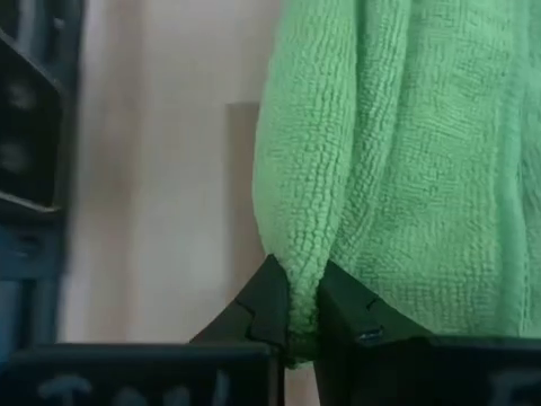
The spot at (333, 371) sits 7.5 centimeters from the camera.
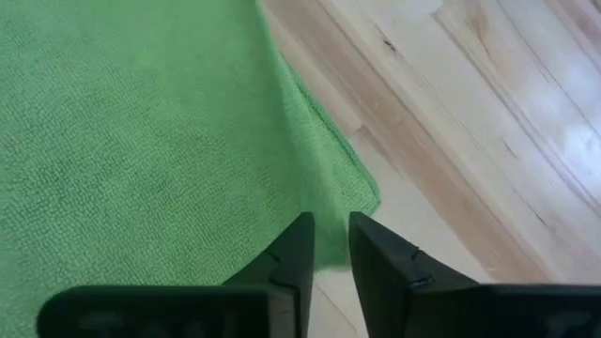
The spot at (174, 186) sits 15.2 centimeters from the camera.
